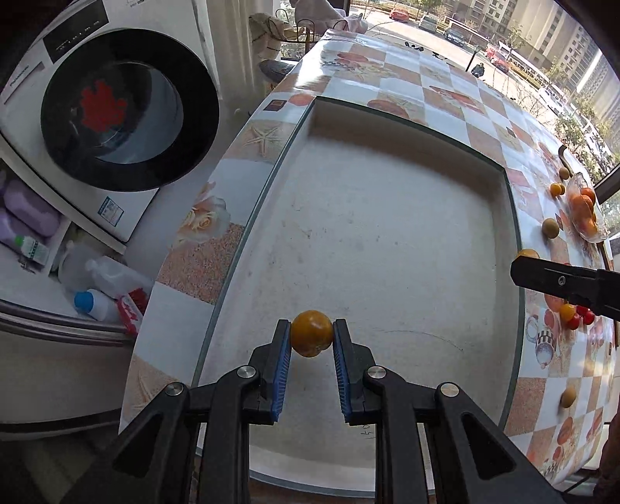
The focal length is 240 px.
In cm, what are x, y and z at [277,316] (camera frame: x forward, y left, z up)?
(15.3, 2.3, -3.3)

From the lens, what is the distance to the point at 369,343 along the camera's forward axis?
0.149m

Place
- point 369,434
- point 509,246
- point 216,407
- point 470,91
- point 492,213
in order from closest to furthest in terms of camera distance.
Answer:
point 216,407
point 369,434
point 509,246
point 492,213
point 470,91

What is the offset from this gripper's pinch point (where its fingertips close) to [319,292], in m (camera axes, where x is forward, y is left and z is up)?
(0.028, -0.005, 0.017)

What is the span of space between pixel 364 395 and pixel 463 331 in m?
0.127

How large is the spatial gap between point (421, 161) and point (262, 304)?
0.198m

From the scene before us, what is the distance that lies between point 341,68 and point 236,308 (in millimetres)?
358

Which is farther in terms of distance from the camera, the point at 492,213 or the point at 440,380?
the point at 492,213

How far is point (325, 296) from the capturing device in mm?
158

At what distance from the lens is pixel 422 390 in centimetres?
7.2

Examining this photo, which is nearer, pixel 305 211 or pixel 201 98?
pixel 305 211

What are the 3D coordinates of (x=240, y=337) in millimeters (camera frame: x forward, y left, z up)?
(148, 47, -48)

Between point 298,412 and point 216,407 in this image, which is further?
point 298,412

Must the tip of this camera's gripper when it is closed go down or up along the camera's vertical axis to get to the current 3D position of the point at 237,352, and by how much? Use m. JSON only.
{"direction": "down", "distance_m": 0.022}

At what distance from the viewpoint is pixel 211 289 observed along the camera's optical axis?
160mm

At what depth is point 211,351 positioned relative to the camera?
133mm

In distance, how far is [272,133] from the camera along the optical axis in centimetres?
21.1

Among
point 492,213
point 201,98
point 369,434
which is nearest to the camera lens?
point 369,434

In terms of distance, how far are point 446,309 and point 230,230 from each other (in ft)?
0.574

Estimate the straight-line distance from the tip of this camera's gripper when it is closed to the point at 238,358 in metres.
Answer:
0.056

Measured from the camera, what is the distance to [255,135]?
0.210 m

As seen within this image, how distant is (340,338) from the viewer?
105 mm

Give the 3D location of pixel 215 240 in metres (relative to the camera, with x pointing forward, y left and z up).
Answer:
(0.172, 0.074, 0.019)

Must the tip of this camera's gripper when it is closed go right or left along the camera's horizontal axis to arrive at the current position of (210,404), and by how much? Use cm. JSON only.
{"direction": "left", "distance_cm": 3.4}

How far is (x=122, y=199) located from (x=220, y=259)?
75.6cm

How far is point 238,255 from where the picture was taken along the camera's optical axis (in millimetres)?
134

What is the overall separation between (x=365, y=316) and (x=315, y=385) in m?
0.056
